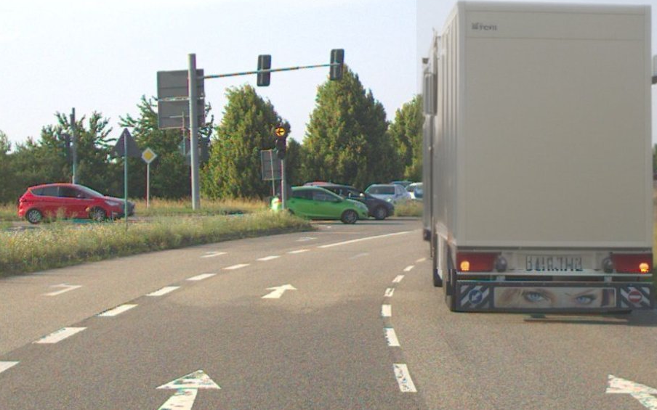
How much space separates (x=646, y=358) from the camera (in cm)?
2358

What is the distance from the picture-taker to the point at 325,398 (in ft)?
61.6

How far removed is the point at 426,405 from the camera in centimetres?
1809

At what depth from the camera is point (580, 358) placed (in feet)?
77.1

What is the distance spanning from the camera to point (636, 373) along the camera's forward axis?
70.5 feet

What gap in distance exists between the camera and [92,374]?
20.9 m

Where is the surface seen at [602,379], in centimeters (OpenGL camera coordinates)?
(227, -144, -2064)

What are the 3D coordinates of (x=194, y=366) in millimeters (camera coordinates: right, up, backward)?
(-1176, -1410, -21763)

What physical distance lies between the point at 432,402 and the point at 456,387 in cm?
132

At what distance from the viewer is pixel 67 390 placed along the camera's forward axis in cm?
1932

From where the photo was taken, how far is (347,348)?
24482mm

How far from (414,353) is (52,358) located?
3.44 metres

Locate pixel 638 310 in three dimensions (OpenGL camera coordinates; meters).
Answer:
(3.61, -1.22, -29.10)

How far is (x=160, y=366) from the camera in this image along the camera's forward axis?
855 inches
